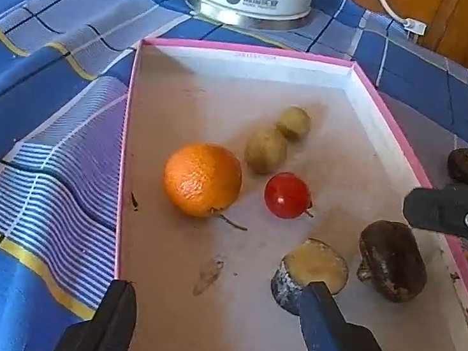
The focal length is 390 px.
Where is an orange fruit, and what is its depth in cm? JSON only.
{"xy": [199, 174], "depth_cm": 19.3}
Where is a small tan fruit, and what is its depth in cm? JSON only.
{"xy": [267, 145], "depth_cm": 23.6}
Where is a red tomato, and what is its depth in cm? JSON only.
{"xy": [288, 197], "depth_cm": 21.3}
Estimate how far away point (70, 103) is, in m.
0.275
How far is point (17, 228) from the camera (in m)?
0.195
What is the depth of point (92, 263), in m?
0.191
